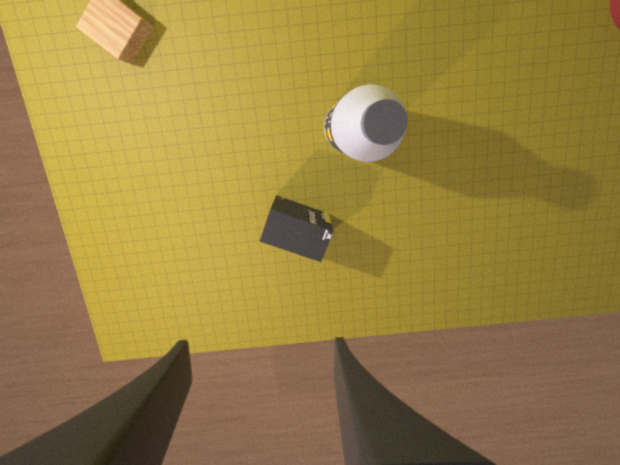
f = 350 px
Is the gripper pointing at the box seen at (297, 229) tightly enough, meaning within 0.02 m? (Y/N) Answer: N
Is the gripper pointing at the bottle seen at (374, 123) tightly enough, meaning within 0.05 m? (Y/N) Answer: N
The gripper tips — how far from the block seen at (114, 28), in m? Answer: 0.408 m
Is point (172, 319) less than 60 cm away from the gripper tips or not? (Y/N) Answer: Y
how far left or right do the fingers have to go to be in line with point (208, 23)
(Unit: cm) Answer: 8.8 cm to the left
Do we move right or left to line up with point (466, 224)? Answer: right
